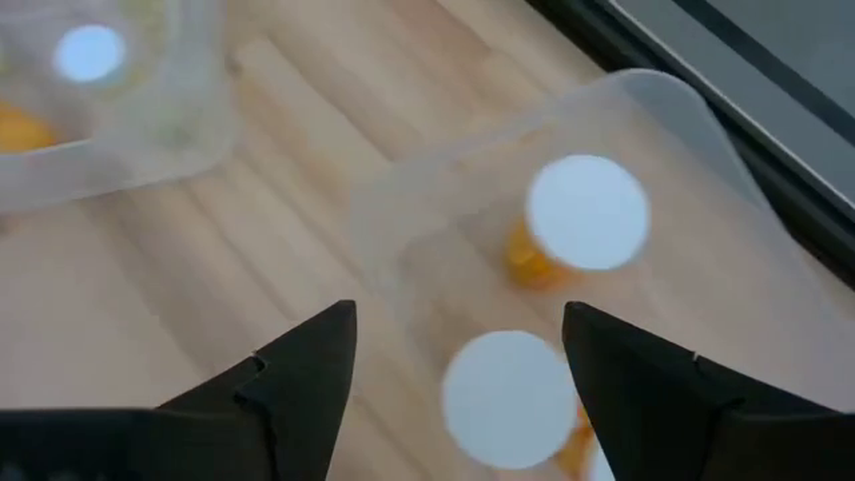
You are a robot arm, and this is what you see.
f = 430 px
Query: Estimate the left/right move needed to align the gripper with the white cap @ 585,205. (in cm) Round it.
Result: 5 cm right
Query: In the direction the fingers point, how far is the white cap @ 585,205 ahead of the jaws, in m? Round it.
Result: ~0.06 m
